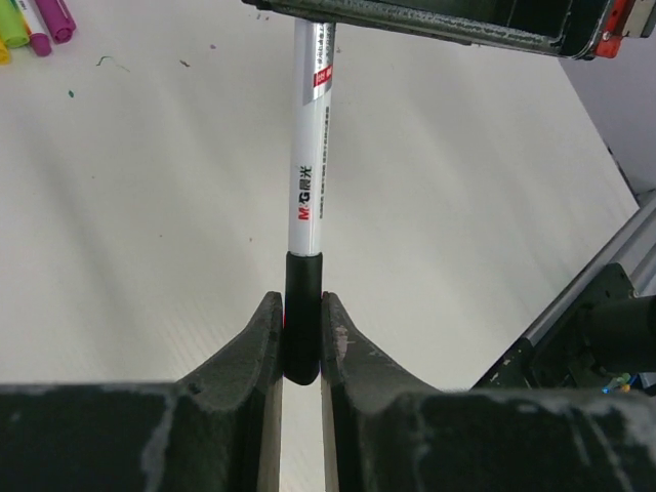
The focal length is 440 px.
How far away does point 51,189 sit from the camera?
0.726 feet

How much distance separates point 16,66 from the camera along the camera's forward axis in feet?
0.747

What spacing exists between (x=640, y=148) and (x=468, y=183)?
36.3cm

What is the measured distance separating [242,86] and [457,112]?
21.0 centimetres

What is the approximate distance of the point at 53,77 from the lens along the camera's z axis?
23.6cm

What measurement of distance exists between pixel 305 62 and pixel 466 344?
28.3cm

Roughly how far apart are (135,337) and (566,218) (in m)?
0.415

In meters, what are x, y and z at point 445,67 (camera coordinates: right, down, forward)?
(0.109, -0.167, 0.418)

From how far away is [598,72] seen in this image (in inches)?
23.15

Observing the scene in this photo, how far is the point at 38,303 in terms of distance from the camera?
0.675ft

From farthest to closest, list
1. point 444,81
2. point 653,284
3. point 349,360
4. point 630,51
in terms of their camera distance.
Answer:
point 630,51 > point 653,284 > point 444,81 > point 349,360

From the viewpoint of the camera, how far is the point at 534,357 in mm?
366

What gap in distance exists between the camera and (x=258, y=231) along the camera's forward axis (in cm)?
27.6

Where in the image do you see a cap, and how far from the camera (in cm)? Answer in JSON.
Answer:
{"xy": [302, 308], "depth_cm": 12.6}

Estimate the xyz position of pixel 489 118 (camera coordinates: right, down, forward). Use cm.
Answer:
(15.5, -12.3, 43.2)

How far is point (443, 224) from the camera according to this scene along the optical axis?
361mm

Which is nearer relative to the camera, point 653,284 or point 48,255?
point 48,255

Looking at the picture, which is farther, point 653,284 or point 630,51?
point 630,51
